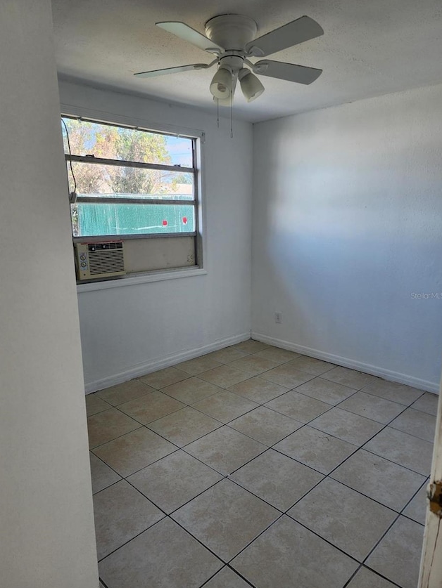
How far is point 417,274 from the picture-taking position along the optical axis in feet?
10.1

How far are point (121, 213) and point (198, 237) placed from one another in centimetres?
89

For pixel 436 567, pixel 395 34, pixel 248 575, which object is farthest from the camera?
pixel 395 34

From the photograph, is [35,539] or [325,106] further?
[325,106]

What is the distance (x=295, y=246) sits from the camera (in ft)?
12.8

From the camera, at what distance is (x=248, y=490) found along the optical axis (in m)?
2.01

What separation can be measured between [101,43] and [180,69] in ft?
1.59

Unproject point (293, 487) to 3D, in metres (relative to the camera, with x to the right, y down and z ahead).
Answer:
(0.40, 1.07, 2.03)

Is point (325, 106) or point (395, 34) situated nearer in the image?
point (395, 34)

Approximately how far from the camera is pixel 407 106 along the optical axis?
2.93 meters

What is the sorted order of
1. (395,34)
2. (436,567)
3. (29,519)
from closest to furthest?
(436,567) < (29,519) < (395,34)

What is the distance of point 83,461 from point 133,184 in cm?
257

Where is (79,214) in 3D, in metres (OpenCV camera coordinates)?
(-1.12, -0.63, 2.95)

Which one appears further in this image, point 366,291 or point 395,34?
point 366,291

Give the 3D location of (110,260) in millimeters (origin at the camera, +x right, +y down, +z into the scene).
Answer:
(-939, -286, 3132)

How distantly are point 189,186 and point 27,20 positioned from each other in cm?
283

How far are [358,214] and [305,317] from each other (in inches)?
46.7

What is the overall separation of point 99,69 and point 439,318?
312 cm

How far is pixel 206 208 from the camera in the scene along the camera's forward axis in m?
3.77

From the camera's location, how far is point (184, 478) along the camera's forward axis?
2.10 metres

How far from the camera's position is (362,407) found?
2883 mm

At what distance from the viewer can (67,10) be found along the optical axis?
1.72 meters

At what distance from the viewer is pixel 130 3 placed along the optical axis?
167 centimetres
